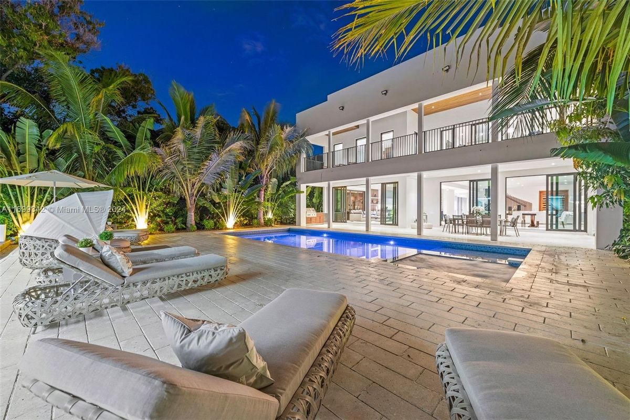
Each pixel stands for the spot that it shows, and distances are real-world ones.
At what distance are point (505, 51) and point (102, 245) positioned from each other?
40.0 feet

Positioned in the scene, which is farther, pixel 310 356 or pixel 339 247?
pixel 339 247

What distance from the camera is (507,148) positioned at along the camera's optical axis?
8922 millimetres

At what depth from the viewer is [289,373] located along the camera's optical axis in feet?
4.77

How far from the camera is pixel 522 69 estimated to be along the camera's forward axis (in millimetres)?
2891

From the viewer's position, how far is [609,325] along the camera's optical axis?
288cm

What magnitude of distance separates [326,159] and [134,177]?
31.8 feet

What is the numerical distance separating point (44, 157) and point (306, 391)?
483 inches

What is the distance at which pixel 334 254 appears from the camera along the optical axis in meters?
6.92

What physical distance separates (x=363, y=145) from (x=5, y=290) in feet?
47.8

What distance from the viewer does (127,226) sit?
454 inches

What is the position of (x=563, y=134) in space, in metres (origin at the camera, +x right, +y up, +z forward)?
(3.76, 1.15, 3.88)

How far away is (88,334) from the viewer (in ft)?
8.95

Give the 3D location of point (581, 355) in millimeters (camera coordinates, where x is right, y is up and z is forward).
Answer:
(2416, -1314, 2322)

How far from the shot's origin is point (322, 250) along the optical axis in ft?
31.1

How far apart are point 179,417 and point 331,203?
1402 centimetres

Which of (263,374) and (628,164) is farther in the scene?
(628,164)

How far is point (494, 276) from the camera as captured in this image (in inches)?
212

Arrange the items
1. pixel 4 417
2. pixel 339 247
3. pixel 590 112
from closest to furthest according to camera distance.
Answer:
pixel 4 417 → pixel 590 112 → pixel 339 247

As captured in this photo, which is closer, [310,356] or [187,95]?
[310,356]

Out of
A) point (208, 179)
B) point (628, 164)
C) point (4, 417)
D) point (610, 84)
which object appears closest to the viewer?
point (610, 84)

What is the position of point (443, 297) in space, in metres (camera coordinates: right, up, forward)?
(1.86, -1.27, 3.72)

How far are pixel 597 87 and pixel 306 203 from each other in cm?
1677
